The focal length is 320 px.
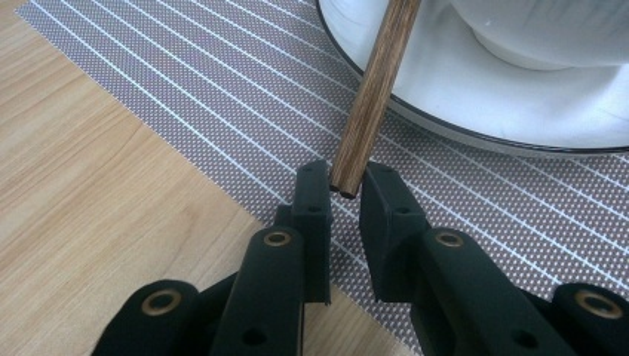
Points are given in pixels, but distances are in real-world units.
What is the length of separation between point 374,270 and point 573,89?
0.126 metres

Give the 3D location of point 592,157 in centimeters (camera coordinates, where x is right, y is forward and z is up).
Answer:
(11.6, 13.3, 0.8)

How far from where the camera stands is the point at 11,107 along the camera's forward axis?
0.170m

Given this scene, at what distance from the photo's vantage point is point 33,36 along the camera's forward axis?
195mm

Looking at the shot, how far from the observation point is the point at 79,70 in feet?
0.587

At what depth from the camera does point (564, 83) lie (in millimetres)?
139

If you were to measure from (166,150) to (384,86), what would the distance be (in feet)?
0.345

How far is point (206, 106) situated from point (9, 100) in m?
0.111

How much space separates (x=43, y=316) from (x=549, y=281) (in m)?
0.186

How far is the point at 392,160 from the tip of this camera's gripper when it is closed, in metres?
0.038

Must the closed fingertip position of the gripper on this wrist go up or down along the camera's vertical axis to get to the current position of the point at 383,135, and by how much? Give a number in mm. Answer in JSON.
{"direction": "up", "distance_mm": 27}

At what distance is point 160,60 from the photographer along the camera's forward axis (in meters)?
0.177

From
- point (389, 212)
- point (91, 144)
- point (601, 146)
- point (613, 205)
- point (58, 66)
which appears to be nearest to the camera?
point (389, 212)

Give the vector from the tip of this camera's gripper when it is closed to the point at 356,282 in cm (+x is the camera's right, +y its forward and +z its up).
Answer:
(0.6, 0.4, -3.1)

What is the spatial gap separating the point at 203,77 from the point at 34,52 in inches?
4.36

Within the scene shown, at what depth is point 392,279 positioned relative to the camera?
0.079 metres

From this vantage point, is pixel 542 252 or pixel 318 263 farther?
pixel 542 252

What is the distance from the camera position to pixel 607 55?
0.346 feet

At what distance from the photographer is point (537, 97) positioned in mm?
138

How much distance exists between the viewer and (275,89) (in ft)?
0.530

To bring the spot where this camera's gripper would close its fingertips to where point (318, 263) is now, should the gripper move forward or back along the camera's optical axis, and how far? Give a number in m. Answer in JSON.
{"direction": "back", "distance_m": 0.034}

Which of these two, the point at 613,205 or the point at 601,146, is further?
the point at 613,205

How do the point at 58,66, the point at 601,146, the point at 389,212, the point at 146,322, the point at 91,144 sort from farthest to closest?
1. the point at 58,66
2. the point at 91,144
3. the point at 601,146
4. the point at 389,212
5. the point at 146,322

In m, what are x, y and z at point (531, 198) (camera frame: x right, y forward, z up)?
(0.086, 0.127, -0.008)

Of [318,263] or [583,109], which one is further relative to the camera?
[583,109]

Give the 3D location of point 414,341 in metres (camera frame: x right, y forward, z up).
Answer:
(0.034, 0.107, -0.055)
